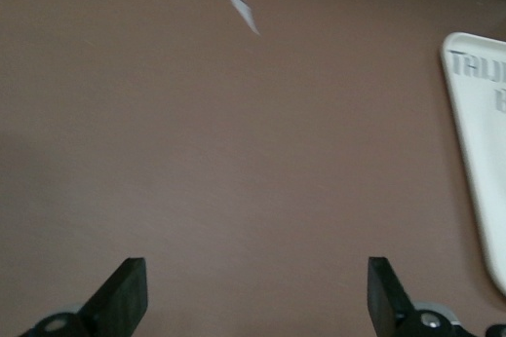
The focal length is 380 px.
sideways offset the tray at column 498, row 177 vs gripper For the tray at column 498, row 177: 206 mm right.
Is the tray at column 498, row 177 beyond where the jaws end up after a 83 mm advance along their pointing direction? Yes
